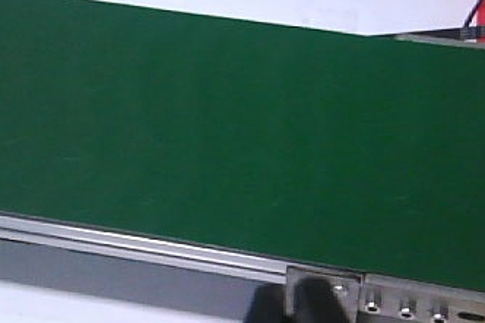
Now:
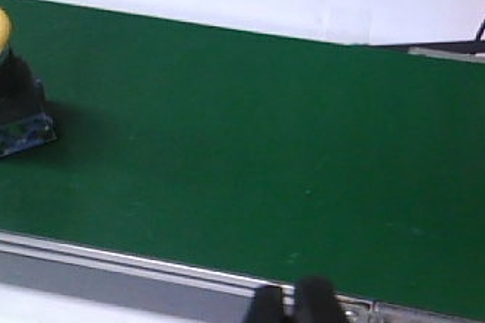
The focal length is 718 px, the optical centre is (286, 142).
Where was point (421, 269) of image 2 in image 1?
[411, 243]
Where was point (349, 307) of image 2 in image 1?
[339, 281]
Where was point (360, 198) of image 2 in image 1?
[348, 175]
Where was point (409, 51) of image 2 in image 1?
[396, 38]
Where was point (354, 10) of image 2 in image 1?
[340, 10]
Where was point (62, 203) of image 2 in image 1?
[46, 183]
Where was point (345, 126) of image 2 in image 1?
[333, 107]
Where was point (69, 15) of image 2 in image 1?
[55, 5]
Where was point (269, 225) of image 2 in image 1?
[257, 202]
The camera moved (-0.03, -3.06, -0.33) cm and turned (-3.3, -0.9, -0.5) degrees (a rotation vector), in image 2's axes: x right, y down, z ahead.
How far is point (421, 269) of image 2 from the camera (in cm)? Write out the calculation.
In image 1: (411, 243)
Lens distortion: small
Without the rotation = (411, 243) rotated by (3.3, 0.9, 0.5) degrees = (421, 202)
Parallax in y = 202 - 269 = -67 px
Pixels from centre = 202 - 142 = 60 px
Depth = (focal length × move down - pixels from centre × move ahead) / parallax = (718 × (-3.06) - 60 × (-0.33)) / (-67) = (-2197.08 - (-19.8)) / (-67) = -2177.28 / (-67) = 32.5 cm
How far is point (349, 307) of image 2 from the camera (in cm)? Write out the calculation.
In image 1: (339, 281)
Lens distortion: small
Without the rotation = (339, 281) rotated by (3.3, 0.9, 0.5) degrees = (349, 239)
Parallax in y = 239 - 307 = -68 px
Pixels from centre = 239 - 142 = 97 px
Depth = (focal length × move down - pixels from centre × move ahead) / parallax = (718 × (-3.06) - 97 × (-0.33)) / (-68) = (-2197.08 - (-32.01)) / (-68) = -2165.07 / (-68) = 31.8 cm
